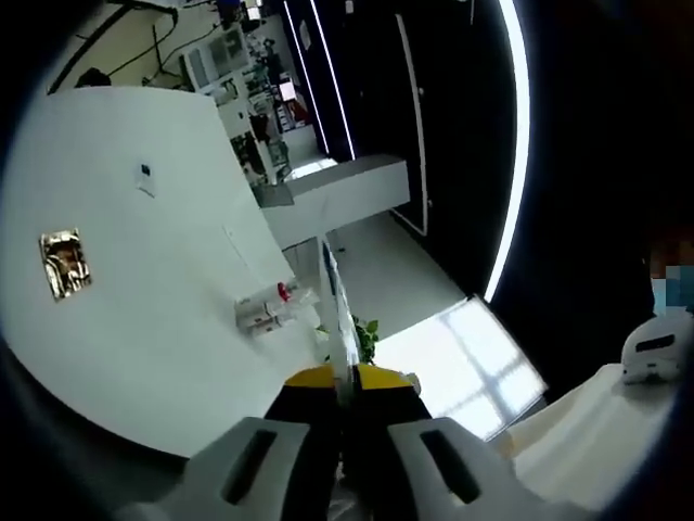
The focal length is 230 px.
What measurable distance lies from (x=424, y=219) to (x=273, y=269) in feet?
9.69

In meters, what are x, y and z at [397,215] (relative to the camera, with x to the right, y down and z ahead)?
(0.921, -0.886, 4.384)

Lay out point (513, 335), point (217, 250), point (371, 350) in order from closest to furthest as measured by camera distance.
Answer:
point (217, 250)
point (371, 350)
point (513, 335)

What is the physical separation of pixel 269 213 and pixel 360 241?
1.71m

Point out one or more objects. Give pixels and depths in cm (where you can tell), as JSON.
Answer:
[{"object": "bright light strip", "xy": [518, 141], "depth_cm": 113.8}, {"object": "small red-and-white fixture", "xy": [269, 308], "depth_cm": 46.2}, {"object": "gold plaque", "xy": [63, 263]}, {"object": "white wall", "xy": [141, 271]}]

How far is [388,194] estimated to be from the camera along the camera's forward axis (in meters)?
3.33

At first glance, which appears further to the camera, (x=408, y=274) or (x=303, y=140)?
(x=303, y=140)

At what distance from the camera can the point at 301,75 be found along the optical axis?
4.45m

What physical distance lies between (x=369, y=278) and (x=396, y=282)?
410 millimetres

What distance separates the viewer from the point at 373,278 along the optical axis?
3.38 m

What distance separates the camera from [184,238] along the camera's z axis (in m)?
0.35

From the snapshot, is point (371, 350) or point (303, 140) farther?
point (303, 140)

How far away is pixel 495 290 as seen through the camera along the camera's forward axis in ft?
7.05

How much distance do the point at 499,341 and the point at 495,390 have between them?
65.1 cm

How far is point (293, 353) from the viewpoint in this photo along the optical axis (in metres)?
0.76

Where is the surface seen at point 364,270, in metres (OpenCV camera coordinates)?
(0.218, 0.157, 3.504)

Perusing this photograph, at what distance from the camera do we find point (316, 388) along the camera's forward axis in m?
0.08

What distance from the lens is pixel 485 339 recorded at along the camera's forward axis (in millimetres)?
2386
